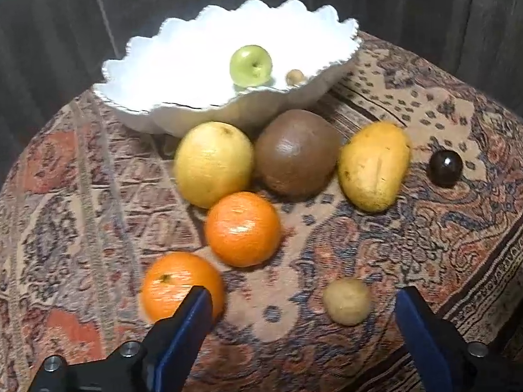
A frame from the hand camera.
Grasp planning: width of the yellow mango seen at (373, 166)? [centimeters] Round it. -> Approx. 5 cm
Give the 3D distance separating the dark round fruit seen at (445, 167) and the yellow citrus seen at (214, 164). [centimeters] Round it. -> Approx. 16 cm
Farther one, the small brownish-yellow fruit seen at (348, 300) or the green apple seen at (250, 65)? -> The green apple
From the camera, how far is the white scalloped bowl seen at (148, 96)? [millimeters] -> Approx. 284 mm
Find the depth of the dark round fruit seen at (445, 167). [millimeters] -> Approx. 203 mm
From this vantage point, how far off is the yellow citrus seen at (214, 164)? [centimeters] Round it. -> Approx. 17 cm
